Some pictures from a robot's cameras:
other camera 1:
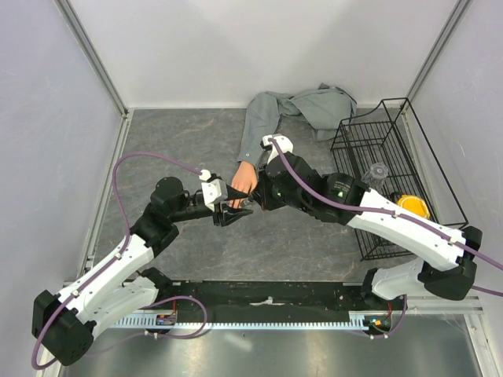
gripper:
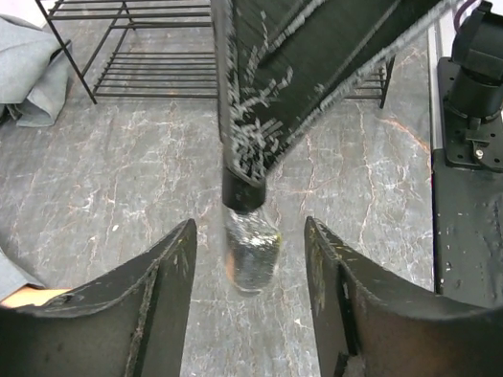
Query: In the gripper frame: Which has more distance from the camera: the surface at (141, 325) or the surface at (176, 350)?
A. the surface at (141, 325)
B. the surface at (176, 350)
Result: B
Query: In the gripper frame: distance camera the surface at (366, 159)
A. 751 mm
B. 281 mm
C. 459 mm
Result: C
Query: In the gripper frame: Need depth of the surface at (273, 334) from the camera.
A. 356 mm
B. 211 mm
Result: A
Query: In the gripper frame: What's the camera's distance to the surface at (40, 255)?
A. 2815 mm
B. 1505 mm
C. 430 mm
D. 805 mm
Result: C
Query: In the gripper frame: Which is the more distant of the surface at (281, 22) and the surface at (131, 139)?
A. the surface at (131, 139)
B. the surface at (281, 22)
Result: A
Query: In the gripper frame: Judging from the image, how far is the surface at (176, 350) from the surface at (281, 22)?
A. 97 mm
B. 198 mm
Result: A
